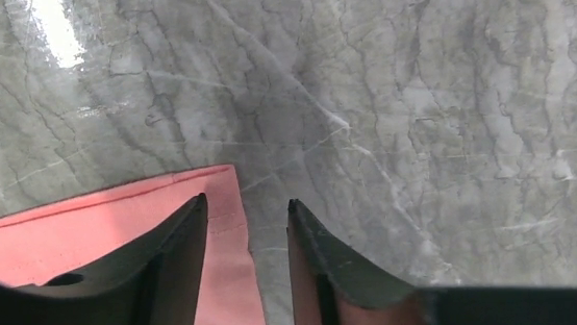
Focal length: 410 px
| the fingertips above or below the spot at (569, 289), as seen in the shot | Above. |
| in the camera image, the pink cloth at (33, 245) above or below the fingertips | Below. |
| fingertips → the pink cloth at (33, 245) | 9 cm. |
